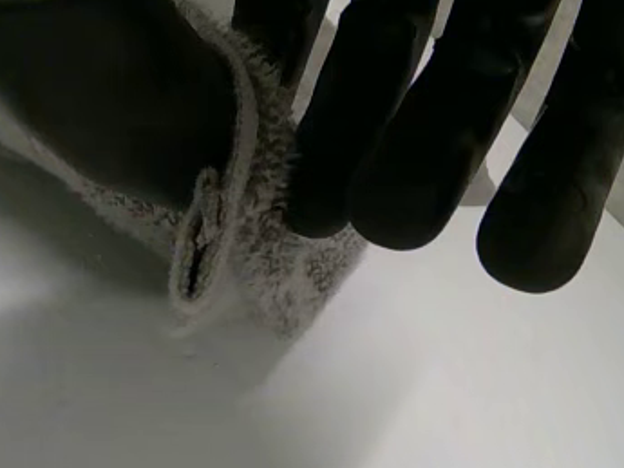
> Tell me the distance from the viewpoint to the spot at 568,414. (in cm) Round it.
31 cm.
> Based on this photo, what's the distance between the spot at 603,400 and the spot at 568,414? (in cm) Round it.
5 cm.
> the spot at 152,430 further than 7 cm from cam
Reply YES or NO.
YES.
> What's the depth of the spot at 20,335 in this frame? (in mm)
163 mm.
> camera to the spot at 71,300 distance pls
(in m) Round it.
0.18 m.
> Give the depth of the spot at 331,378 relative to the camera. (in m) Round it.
0.22 m.
